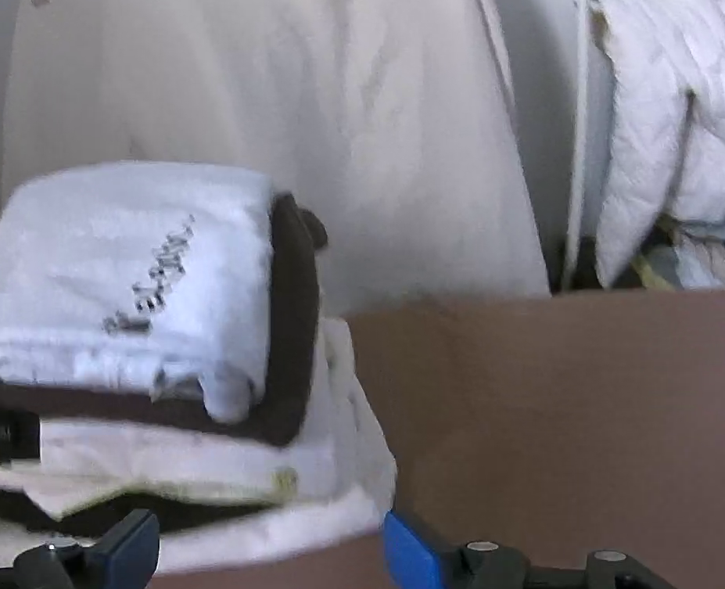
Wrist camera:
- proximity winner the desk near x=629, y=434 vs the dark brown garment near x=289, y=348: dark brown garment
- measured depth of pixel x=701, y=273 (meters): 1.256
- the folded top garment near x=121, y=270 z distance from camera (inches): 14.5
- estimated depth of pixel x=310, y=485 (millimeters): 391
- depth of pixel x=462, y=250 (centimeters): 88.2
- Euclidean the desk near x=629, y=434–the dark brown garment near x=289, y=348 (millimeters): 361
